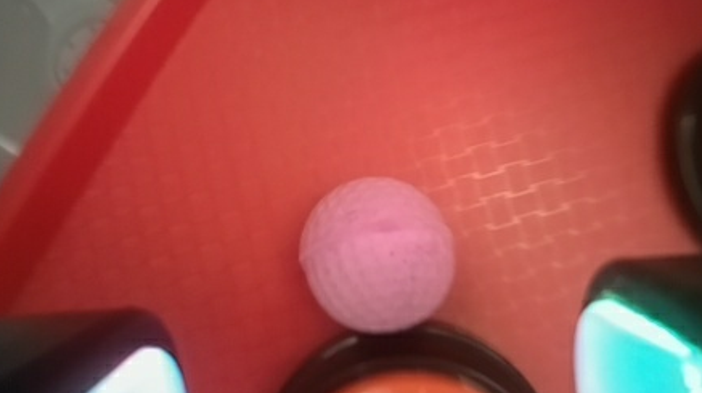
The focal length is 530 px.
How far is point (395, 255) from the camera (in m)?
0.127
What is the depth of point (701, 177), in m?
0.156
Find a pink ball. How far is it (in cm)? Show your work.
Pixel: (376, 241)
Edge pixels: (377, 178), (377, 332)
Size in the image = 332 − 178 = 154 px
True size ≈ 3.9 cm
Distance = focal length × true size / size in the image = 530 × 3.9 / 154 = 13.4 cm
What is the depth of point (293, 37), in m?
0.175
